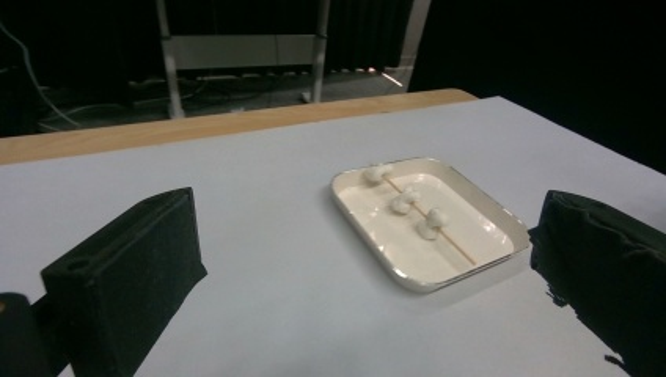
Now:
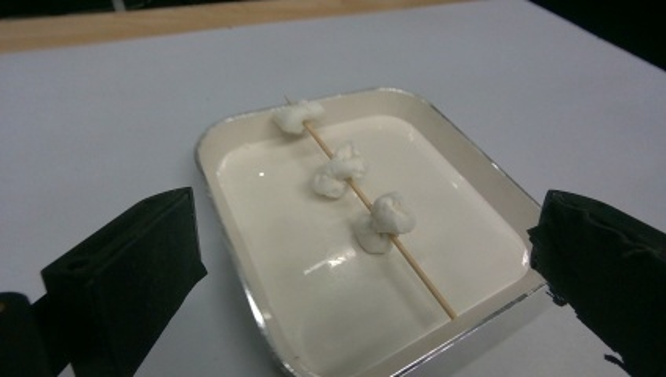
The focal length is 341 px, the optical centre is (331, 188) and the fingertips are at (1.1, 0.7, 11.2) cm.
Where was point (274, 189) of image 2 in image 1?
[370, 209]
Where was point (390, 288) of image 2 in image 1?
[440, 254]
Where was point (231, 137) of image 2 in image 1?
[344, 182]
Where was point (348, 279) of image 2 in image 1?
[418, 250]
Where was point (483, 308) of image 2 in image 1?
[489, 261]
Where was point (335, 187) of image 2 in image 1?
[405, 207]
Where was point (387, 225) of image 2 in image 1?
[437, 222]
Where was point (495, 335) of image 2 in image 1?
[496, 279]
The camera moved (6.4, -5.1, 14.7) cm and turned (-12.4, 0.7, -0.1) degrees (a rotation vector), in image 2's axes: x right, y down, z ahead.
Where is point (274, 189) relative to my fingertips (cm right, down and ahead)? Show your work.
Same point in image 1: (370, 209)
Lens distortion: small
Without the rotation = (370, 209) rotated by (12.4, -0.7, 0.1) degrees = (366, 135)
Parallax in x = 366 - 274 = 92 px
Pixels from centre = 366 - 331 = 35 px
Depth = (focal length * move right - pixels from centre * move ahead) / parallax = (341 * 6.4 - 35 * 14.7) / 92 = (2182.4 - 514.5) / 92 = 1667.9 / 92 = 18.1 cm
Right of the camera = (x - centre x) * depth / focal length = (274 - 331) * 18.1 / 341 = -3.0 cm
Down from the camera = (y - centre y) * depth / focal length = (189 - 188) * 18.1 / 341 = 0.1 cm
From the fingertips = (right, down, depth) - fingertips = (-3.0, 0.1, 18.1) - (1.1, 0.7, 11.2) = (-4.1, -0.6, 6.9) cm
Would the fingertips close on that exact spot? no
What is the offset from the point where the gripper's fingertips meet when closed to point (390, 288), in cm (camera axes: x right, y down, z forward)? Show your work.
Same point in image 1: (440, 254)
Lens distortion: small
Without the rotation = (440, 254) rotated by (12.4, -0.7, 0.1) degrees = (433, 179)
Parallax in y = 179 - 288 = -109 px
Pixels from centre = 179 - 188 = -9 px
Depth = (focal length * move down - pixels from centre * move ahead) / parallax = (341 * (-5.1) - (-9) * 14.7) / (-109) = (-1739.1 - (-132.3)) / (-109) = -1606.8 / (-109) = 14.7 cm
Right of the camera = (x - centre x) * depth / focal length = (390 - 331) * 14.7 / 341 = 2.5 cm
Down from the camera = (y - centre y) * depth / focal length = (288 - 188) * 14.7 / 341 = 4.3 cm
From the fingertips = (right, down, depth) - fingertips = (2.5, 4.3, 14.7) - (1.1, 0.7, 11.2) = (1.4, 3.6, 3.5) cm
Would the fingertips close on that exact spot? no
